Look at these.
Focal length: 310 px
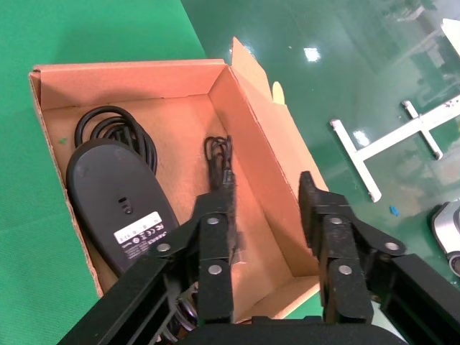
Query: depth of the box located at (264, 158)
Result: I'd say 0.315 metres.
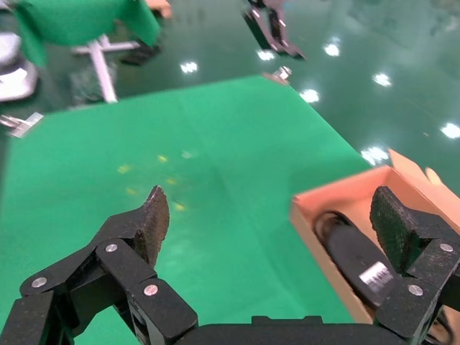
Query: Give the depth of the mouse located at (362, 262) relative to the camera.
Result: Roughly 0.355 metres from the viewpoint.
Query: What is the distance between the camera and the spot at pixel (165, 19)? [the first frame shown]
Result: Roughly 0.387 metres from the viewpoint.
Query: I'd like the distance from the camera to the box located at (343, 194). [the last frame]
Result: About 0.459 metres from the camera.
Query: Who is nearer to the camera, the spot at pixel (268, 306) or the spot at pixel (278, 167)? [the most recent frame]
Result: The spot at pixel (268, 306), it seems.
